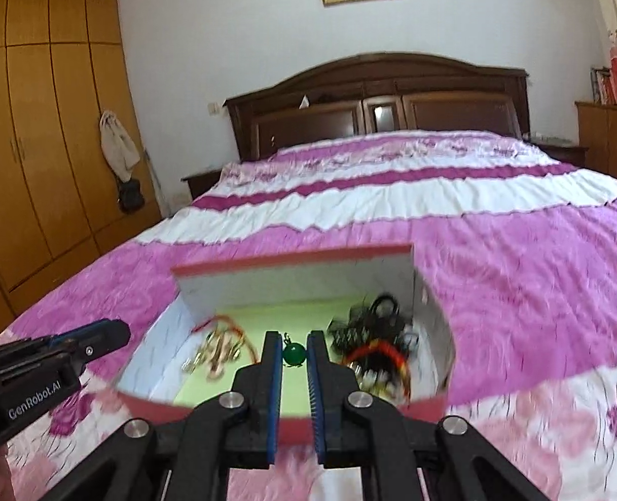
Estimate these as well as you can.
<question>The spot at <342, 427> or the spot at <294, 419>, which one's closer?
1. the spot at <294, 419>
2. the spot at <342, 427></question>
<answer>2</answer>
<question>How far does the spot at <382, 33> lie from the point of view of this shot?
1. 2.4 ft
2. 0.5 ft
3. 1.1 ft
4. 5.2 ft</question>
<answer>4</answer>
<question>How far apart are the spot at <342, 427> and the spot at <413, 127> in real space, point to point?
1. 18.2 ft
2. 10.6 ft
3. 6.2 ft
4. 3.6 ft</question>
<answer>3</answer>
